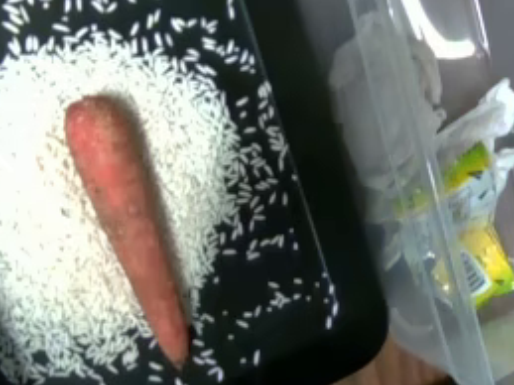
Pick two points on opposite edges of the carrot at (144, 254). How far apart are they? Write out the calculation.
Actual size ≈ 12.7 cm
Edges: (86, 97), (183, 357)
Size in the image = √((183 - 86)² + (357 - 97)²) = 278 px
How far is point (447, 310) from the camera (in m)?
0.301
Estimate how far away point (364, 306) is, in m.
0.361
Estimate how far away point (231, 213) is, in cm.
32.6
